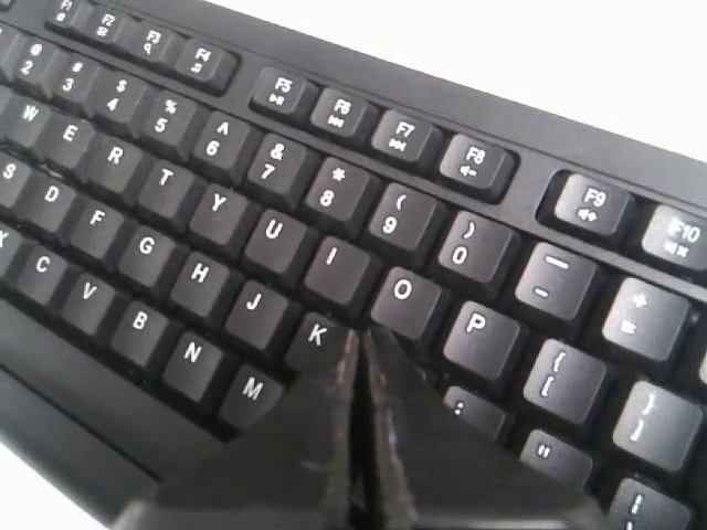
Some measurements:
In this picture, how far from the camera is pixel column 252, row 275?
about 14.6cm

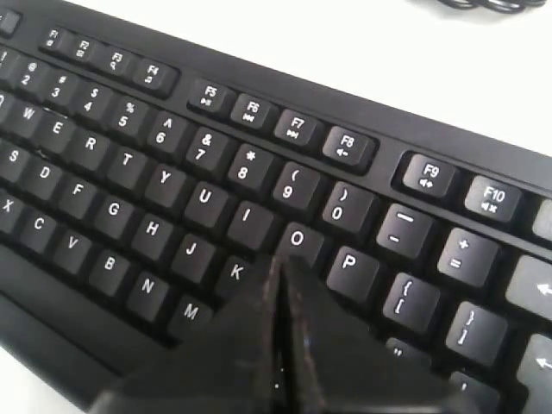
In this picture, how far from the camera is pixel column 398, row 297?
about 13.0cm

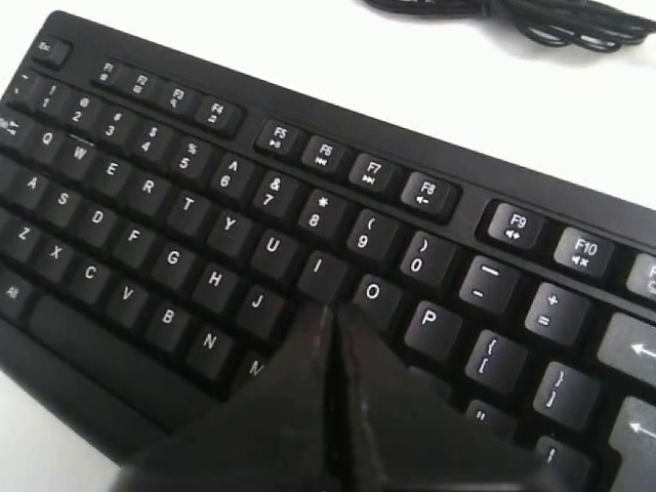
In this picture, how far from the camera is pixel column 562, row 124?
about 17.9cm

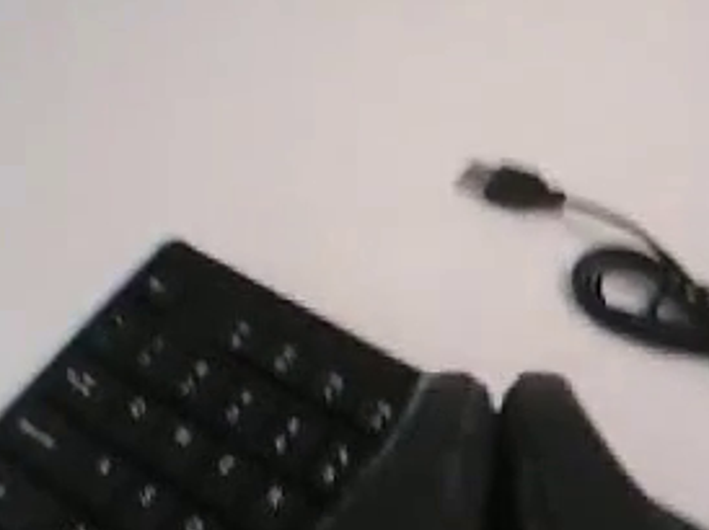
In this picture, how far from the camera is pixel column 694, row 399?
about 39.0cm

